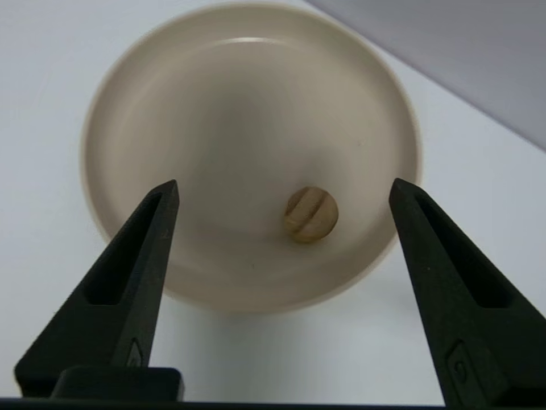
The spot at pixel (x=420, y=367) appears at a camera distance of 24.2 centimeters.
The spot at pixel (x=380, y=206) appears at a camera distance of 26.5 centimeters.
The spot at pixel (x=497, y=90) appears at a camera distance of 30.4 centimeters.
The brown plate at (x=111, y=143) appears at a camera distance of 26.8 centimeters.
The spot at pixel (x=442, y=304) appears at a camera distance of 9.5 centimeters.
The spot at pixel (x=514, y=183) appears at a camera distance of 29.3 centimeters.
